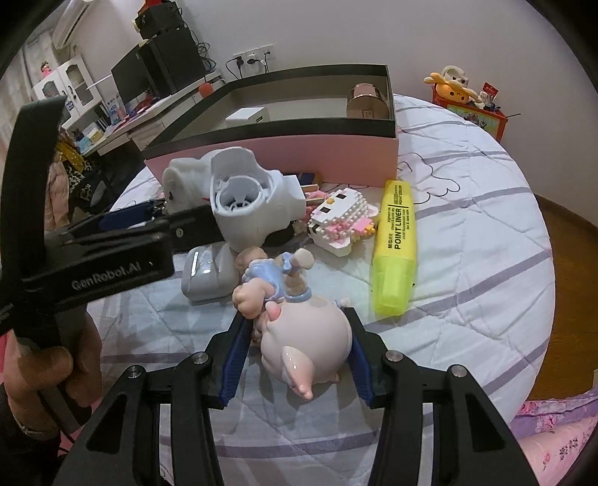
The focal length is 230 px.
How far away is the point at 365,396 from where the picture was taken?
0.067 m

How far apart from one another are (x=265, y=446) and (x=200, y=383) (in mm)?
62

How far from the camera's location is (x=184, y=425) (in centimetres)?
4.4

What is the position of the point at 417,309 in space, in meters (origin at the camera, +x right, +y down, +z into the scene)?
(0.068, 0.030, 0.114)

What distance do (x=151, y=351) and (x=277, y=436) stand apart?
0.349 feet

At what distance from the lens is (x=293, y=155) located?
0.176 meters

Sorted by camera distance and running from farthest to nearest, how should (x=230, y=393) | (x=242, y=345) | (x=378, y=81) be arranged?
(x=378, y=81) > (x=242, y=345) > (x=230, y=393)

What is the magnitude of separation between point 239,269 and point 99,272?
0.076 metres

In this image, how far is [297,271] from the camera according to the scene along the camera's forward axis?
3.97 inches

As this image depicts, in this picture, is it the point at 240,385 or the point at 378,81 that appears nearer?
the point at 240,385

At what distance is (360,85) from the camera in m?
0.206

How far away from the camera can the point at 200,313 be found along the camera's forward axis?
143mm

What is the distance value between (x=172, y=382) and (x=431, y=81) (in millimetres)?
1079

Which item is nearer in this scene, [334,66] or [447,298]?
[447,298]

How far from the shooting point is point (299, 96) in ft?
1.052

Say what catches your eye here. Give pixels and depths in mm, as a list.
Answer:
- brick model (340, 220): 132 mm
- yellow highlighter (396, 246): 125 mm
- pink figurine (307, 337): 80 mm
- blue-dressed doll (269, 276): 106 mm
- bed (467, 261): 120 mm

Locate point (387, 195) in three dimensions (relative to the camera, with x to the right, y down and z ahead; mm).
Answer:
(67, -44, 152)

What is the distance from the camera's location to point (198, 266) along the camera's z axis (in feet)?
0.481
